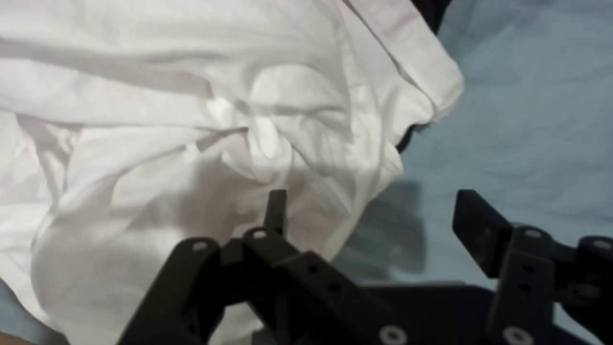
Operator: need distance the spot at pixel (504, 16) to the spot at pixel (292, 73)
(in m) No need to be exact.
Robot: Roughly 0.21m
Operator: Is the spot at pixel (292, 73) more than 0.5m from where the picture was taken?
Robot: No
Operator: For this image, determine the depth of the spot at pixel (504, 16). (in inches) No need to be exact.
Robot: Roughly 12in
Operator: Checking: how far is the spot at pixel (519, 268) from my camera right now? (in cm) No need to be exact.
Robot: Roughly 9cm
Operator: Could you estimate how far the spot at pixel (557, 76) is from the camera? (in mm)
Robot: Roughly 303mm
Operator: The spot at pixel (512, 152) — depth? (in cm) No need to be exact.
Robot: Roughly 32cm
